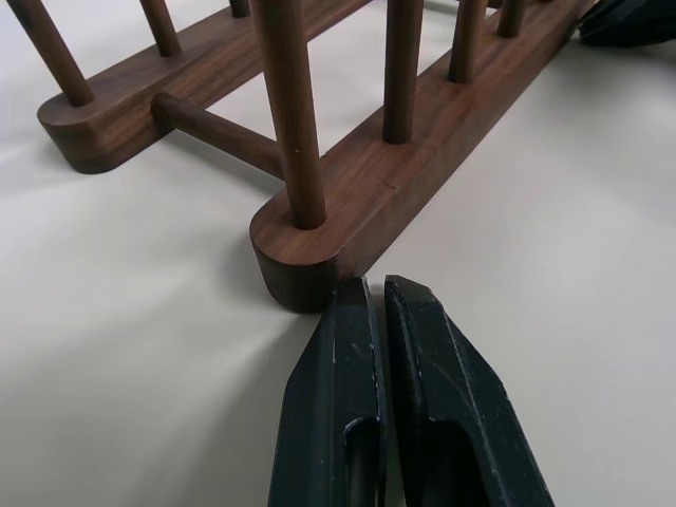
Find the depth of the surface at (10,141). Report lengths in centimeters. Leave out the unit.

15.8

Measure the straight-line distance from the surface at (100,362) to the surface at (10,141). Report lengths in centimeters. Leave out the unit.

11.7

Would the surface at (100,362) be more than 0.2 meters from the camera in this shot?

No

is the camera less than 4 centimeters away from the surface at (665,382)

No

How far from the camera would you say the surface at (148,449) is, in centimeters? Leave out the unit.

8.4

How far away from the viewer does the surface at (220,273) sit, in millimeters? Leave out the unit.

112

